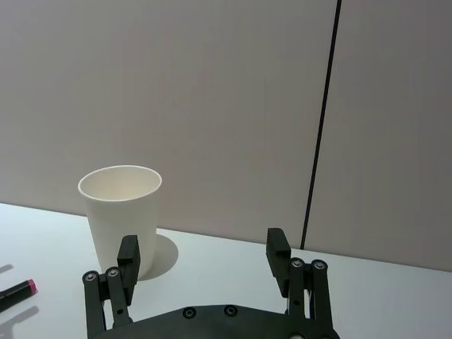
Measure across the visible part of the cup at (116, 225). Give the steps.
Actual span: about 7.4 cm
Edges: (91, 232), (157, 215)
Apparent span = sqrt((157 - 91)^2 + (232 - 215)^2) = 68 px
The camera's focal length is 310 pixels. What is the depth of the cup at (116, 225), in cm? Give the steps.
Distance from the camera = focal length * actual span / apparent span = 310 * 7.4 / 68 = 33.7 cm
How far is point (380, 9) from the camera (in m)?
0.308
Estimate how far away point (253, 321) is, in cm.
9.6
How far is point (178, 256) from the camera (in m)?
0.397
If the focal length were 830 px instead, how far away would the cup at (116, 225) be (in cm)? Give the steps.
Distance from the camera = focal length * actual span / apparent span = 830 * 7.4 / 68 = 90.3 cm
